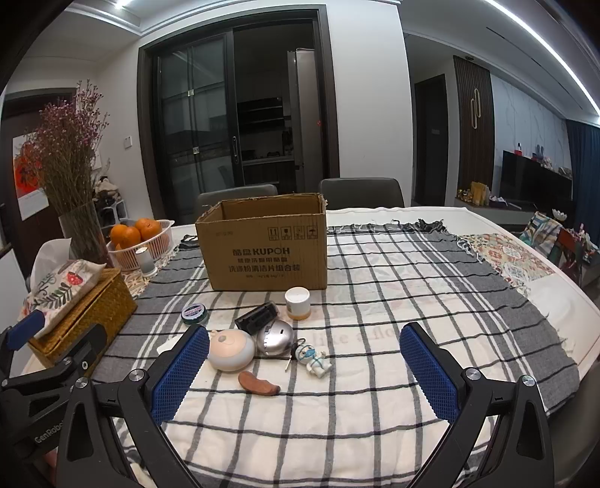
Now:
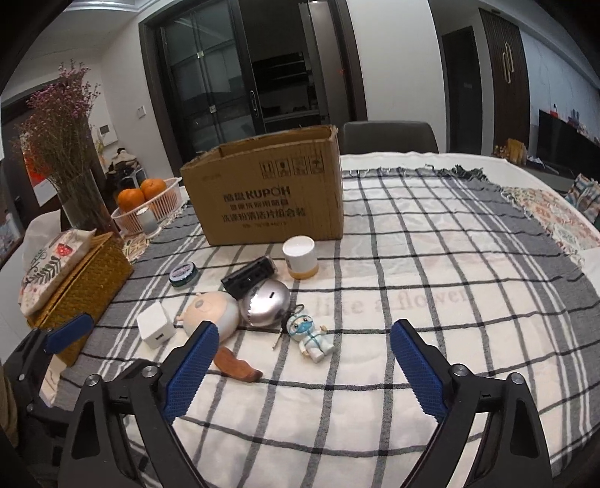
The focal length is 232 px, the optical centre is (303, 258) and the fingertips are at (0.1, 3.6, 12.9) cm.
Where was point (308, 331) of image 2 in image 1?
[313, 355]
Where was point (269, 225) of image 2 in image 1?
[269, 277]
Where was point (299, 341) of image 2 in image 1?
[305, 363]
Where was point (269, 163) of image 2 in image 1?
[275, 229]
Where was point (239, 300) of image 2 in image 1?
[252, 335]
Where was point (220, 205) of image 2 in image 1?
[229, 257]
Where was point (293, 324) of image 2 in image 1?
[301, 352]
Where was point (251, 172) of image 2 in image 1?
[259, 234]
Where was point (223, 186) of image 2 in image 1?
[233, 242]
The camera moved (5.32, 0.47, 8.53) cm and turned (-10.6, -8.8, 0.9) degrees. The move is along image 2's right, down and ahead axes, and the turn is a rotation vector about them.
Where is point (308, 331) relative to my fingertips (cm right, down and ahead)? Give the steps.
Match in image 1: (313, 355)
Lens distortion: small
Without the rotation = (313, 355) rotated by (10.6, 8.8, -0.9) degrees = (349, 308)
Disparity in x = 349 − 308 = 41 px
Pixels from centre = 349 − 303 = 46 px
Depth = (focal length × move right − pixels from centre × move ahead) / disparity = (232 × 5.32 − 46 × 8.53) / 41 = (1234.24 − 392.38) / 41 = 841.86 / 41 = 20.5 cm
Right of the camera ≈ 0.5 cm
Down from the camera ≈ 6.6 cm
Offset = (right, down, depth) − fingertips = (0.5, 6.6, 20.5) − (0.1, 3.6, 12.9) = (0.4, 3.0, 7.6) cm
Between the fingers? no
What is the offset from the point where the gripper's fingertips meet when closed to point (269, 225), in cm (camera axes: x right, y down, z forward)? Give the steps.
Match in image 1: (269, 277)
Lens distortion: small
Without the rotation = (269, 277) rotated by (10.6, 8.8, -0.9) degrees = (305, 234)
Disparity in x = 305 − 269 = 36 px
Pixels from centre = 305 − 303 = 2 px
Depth = (focal length × move right − pixels from centre × move ahead) / disparity = (232 × 5.32 − 2 × 8.53) / 36 = (1234.24 − 17.06) / 36 = 1217.18 / 36 = 33.8 cm
Right of the camera = (x − centre x) × depth / focal length = (269 − 303) × 33.8 / 232 = -5.0 cm
Down from the camera = (y − centre y) × depth / focal length = (225 − 258) × 33.8 / 232 = -4.8 cm
Offset = (right, down, depth) − fingertips = (-5.0, -4.8, 33.8) − (0.1, 3.6, 12.9) = (-5.1, -8.4, 20.9) cm
Between the fingers? no
